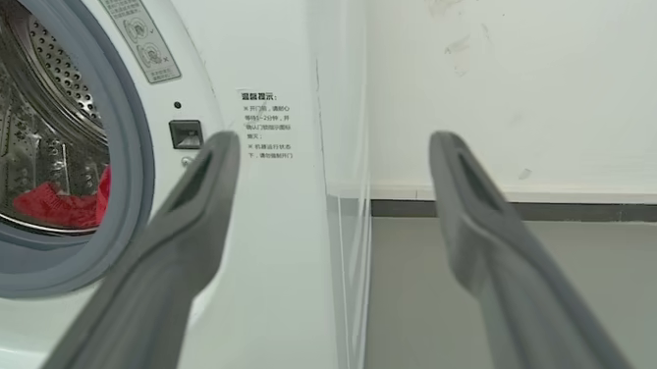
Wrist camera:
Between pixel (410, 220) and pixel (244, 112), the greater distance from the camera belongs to pixel (410, 220).
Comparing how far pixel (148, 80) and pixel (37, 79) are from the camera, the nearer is pixel (148, 80).
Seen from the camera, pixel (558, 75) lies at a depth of 87.4 centimetres.
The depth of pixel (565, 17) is 81.9 centimetres.
